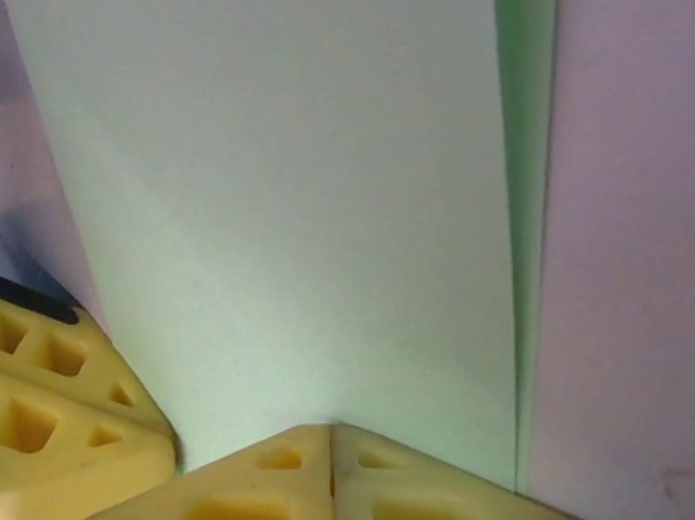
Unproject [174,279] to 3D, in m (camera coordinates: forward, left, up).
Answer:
(0.113, 0.029, -0.003)

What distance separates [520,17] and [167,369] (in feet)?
0.322

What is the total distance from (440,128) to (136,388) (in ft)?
0.335

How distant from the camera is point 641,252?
54 mm

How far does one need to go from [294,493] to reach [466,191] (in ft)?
0.121

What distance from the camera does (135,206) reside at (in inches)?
4.48

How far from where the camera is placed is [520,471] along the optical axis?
0.073 metres

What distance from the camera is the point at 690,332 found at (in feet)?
0.177

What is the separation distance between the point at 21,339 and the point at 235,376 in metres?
0.060

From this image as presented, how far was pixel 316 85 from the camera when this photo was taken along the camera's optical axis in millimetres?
72

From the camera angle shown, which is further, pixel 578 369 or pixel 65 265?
pixel 65 265

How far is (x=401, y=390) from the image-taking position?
81 mm

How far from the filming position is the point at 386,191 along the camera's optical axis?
2.77 inches

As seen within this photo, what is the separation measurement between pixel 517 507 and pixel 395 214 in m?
0.033

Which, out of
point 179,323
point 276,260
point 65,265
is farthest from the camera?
point 65,265

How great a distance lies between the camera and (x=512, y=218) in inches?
2.41

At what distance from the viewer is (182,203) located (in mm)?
101

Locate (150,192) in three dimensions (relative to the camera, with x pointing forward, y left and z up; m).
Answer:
(0.108, 0.032, 0.011)

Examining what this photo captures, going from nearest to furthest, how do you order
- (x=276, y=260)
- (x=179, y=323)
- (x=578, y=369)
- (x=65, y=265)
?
(x=578, y=369) → (x=276, y=260) → (x=179, y=323) → (x=65, y=265)

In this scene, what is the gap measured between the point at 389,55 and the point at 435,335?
1.19 inches

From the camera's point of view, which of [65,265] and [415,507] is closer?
[415,507]

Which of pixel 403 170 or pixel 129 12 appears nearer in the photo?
pixel 403 170

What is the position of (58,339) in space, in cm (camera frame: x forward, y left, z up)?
(14.2, 6.2, -1.7)
